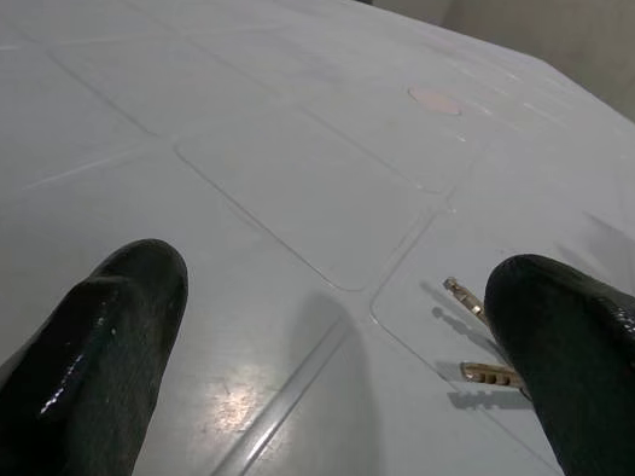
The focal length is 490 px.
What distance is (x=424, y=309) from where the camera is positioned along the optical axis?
0.180 metres

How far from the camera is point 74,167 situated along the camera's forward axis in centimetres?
18.4

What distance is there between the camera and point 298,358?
0.144 metres

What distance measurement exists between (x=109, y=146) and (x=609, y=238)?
0.908ft

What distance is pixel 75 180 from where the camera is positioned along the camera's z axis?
0.177 meters

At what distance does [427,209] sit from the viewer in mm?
247

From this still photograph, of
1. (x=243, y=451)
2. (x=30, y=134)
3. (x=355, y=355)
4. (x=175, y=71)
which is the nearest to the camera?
(x=243, y=451)

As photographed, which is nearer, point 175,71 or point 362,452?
point 362,452

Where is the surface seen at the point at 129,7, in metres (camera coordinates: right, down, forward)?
(-0.145, -0.178, 0.370)

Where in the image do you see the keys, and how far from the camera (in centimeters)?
(491, 376), 15.8 centimeters

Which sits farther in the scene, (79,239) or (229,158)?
(229,158)

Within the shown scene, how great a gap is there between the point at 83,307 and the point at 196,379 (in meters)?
0.064

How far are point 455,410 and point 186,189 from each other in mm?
128

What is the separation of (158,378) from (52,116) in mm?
169

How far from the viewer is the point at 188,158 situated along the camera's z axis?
21.6cm

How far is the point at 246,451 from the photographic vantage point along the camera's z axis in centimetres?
11.6

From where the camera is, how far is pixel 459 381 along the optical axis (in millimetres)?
156

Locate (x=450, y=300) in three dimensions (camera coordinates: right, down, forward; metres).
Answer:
(0.051, 0.024, 0.190)
